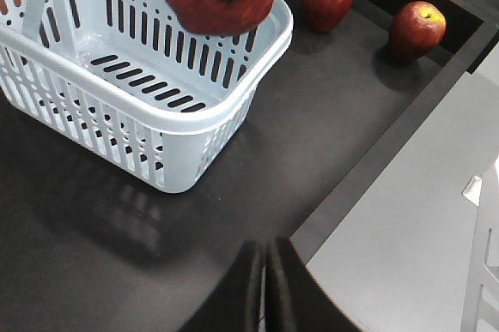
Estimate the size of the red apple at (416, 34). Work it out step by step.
True size ~ 7.1 cm
Opposite edges: (396, 13), (431, 49)
Size in pixels = sqrt((431 - 396)**2 + (49 - 13)**2) = 50 px
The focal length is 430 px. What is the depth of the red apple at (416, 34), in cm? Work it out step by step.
Distance = focal length * true size / size in pixels = 430 * 7.1 / 50 = 61.1 cm
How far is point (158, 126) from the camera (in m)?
0.311
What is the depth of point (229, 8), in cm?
31.8
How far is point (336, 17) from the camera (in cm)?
61.5
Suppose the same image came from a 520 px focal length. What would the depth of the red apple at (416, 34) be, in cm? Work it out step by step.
Distance = focal length * true size / size in pixels = 520 * 7.1 / 50 = 73.8 cm
